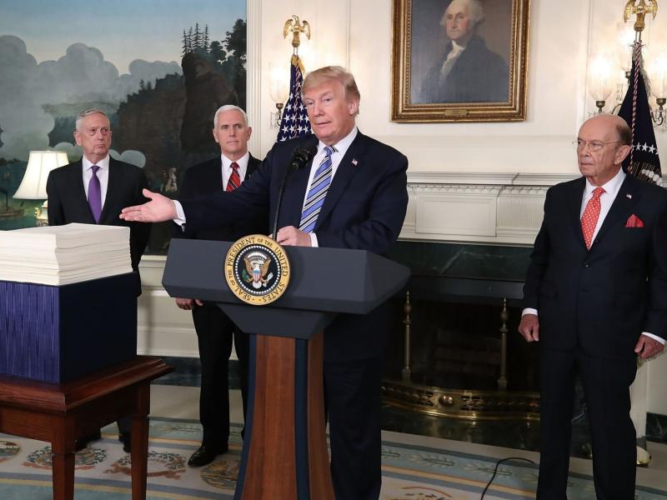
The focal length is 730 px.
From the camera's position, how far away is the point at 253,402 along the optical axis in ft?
7.04

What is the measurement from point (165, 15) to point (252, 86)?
91 cm

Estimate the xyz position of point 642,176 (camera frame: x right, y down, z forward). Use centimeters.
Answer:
(170, -41, 405)

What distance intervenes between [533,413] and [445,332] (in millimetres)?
785

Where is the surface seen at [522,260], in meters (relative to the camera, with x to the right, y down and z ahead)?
(1.24, 0.07, 4.80)

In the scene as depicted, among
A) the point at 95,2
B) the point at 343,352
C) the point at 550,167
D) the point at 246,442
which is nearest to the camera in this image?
the point at 246,442

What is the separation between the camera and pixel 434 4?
484 cm

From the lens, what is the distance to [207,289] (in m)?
1.98

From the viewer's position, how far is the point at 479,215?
15.8ft

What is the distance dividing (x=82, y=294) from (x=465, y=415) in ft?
10.3

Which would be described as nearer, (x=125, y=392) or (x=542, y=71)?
(x=125, y=392)

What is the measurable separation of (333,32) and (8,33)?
2590mm

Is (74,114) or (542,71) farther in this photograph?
(74,114)

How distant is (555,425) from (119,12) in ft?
14.3

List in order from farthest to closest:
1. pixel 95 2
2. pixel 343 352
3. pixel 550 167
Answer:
pixel 95 2
pixel 550 167
pixel 343 352

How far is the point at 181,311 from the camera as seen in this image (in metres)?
5.54

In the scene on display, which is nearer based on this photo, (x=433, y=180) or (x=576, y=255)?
(x=576, y=255)

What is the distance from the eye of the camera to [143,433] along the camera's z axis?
2.52 m

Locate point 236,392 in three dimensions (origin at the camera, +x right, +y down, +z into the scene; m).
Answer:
(-0.71, 1.04, 5.30)

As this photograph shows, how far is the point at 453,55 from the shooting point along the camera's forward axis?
4.83 metres

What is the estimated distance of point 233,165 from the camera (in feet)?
12.1

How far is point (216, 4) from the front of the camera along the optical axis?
5.39 m

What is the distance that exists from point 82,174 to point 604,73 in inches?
123
